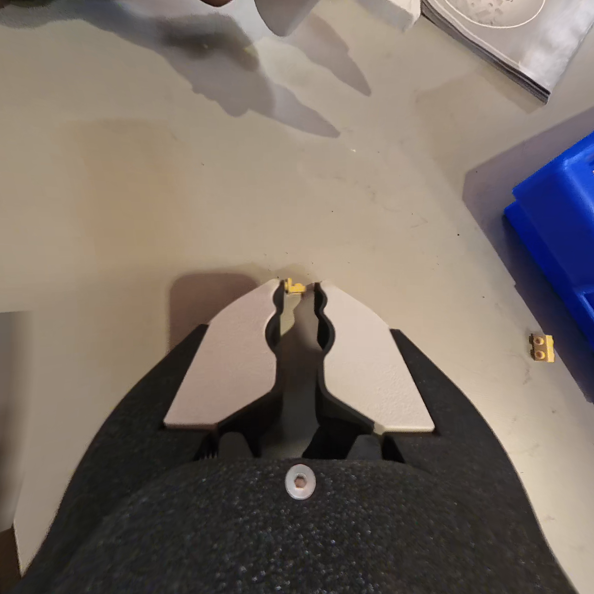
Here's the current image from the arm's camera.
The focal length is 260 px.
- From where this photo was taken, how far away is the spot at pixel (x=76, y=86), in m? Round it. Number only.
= 0.16
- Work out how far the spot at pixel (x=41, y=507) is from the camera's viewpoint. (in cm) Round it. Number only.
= 12
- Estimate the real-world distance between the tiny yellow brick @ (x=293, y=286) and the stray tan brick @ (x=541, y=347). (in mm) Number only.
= 152
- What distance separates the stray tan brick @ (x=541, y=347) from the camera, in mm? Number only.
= 153
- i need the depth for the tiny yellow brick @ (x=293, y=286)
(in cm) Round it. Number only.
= 14
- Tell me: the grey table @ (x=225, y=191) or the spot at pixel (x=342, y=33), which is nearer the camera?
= grey table @ (x=225, y=191)
